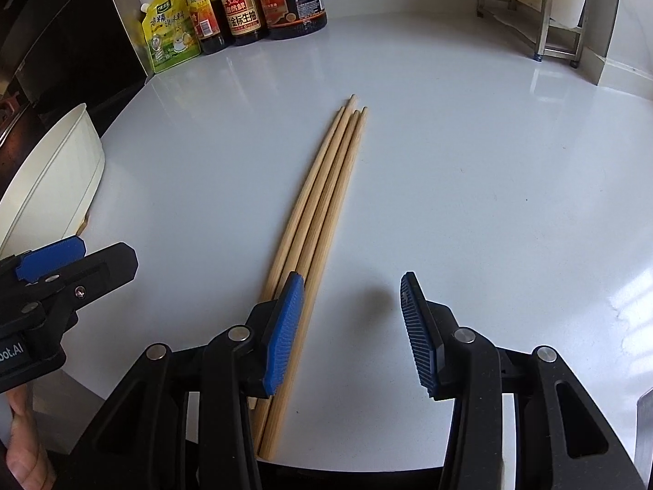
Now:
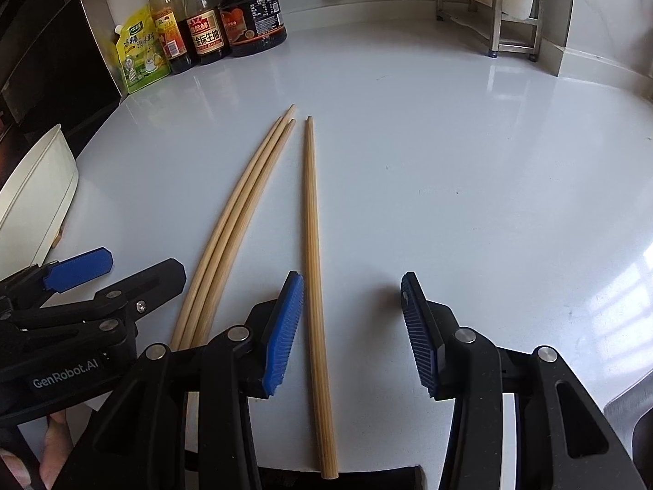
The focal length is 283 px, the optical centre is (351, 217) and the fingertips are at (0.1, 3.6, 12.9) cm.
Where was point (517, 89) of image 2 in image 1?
[558, 95]
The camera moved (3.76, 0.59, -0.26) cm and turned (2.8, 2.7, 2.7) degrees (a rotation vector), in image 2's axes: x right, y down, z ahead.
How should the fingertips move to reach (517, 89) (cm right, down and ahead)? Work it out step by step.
Same point in image 1: (558, 95)
Lens distortion: too large to triangulate
Depth ~ 23.8 cm
Right of the camera ~ 17.5 cm
Down from the camera ~ -13.4 cm
From the fingertips = (right, down, depth) - fingertips = (17.5, -13.4, 23.8) - (0.1, 3.6, 12.9) = (17.4, -17.0, 10.9) cm
Would closing now pinch that exact spot? no
